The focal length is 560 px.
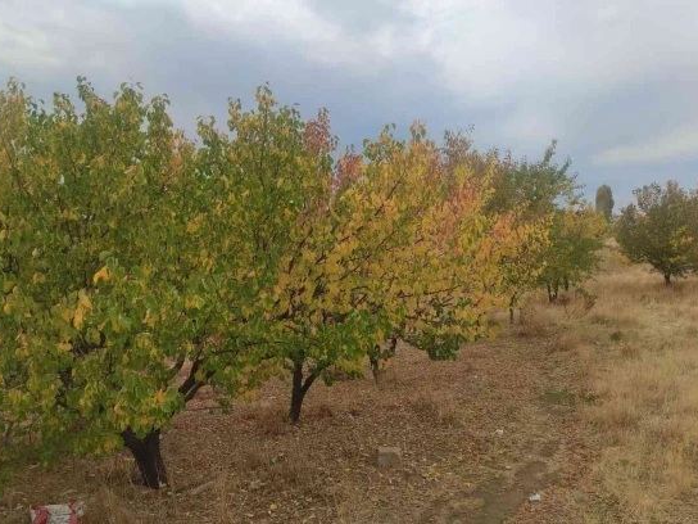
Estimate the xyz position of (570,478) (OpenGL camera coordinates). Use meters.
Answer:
(3.02, -2.97, -7.99)

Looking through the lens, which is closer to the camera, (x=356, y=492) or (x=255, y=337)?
(x=255, y=337)

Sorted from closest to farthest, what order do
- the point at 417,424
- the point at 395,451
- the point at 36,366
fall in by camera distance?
the point at 36,366 < the point at 395,451 < the point at 417,424

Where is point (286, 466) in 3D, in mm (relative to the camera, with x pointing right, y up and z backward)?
(-904, -2955, -8063)

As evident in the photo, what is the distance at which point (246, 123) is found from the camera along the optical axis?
6.69m

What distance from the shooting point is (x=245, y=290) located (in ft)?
18.8

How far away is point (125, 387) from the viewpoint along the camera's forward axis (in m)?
4.06

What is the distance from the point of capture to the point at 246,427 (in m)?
10.4

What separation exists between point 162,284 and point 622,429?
8.20m

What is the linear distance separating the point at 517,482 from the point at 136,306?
243 inches

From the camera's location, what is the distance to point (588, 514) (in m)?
6.90

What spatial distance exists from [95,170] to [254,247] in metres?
1.91

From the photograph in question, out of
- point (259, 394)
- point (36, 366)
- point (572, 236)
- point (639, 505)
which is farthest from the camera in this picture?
point (572, 236)

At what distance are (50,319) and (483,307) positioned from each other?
19.3ft

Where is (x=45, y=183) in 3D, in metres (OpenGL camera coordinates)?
(-2.97, 0.77, -5.27)

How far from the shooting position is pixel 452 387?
1300 centimetres

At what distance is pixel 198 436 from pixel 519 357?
9.81 meters

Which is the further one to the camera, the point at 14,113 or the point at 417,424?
the point at 417,424

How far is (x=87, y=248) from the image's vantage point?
18.1ft

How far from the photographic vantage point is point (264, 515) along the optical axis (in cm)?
689

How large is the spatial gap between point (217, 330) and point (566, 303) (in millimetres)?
21425

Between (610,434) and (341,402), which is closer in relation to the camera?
(610,434)

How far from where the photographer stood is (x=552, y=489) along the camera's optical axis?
7.66 metres
